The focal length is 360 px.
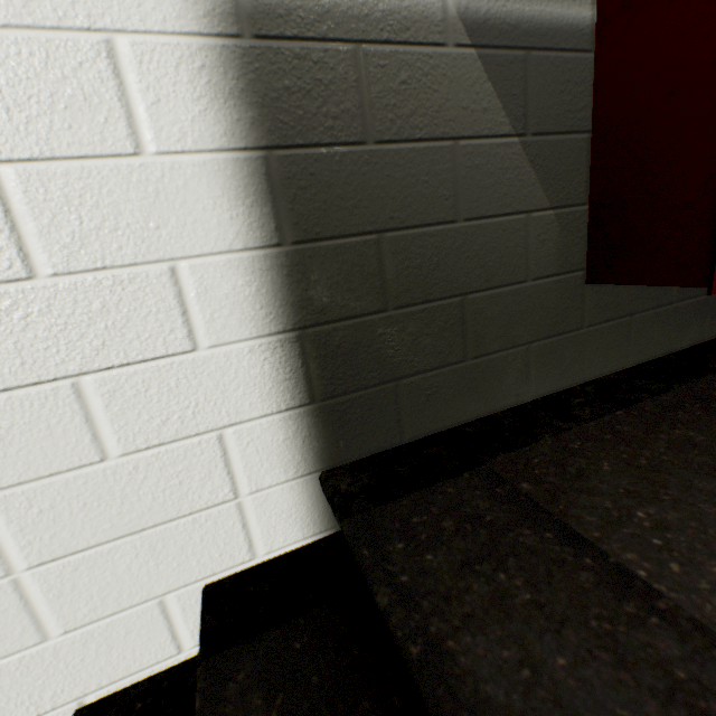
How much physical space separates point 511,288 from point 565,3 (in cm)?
62

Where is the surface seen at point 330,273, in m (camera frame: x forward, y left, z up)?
(0.74, 0.06, 0.17)

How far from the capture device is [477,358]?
920 mm

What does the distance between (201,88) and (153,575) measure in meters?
0.93

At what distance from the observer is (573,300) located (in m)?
0.99

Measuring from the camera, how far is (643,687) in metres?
0.38

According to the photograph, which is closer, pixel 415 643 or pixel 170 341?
pixel 415 643

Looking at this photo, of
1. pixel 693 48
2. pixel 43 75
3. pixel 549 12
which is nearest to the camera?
pixel 43 75

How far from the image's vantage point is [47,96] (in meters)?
0.53

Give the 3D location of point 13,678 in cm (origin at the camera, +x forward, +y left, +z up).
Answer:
(69, 67, -62)

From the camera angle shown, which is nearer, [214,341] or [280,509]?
[214,341]

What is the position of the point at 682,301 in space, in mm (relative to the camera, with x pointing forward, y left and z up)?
(1167, -1059, 184)

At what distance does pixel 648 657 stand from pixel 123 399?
83 centimetres

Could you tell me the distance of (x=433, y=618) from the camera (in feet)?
1.56

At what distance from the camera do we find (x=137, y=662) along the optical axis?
0.77 meters

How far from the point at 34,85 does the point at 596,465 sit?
1.15 meters

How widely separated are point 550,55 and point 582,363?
0.78 m

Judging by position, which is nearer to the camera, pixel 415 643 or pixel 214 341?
pixel 415 643

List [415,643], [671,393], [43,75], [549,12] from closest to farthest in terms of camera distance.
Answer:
[415,643]
[43,75]
[549,12]
[671,393]

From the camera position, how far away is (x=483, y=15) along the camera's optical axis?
73 centimetres

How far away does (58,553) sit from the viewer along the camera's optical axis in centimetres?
67

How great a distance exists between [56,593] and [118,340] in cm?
51

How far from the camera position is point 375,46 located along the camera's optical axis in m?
0.67
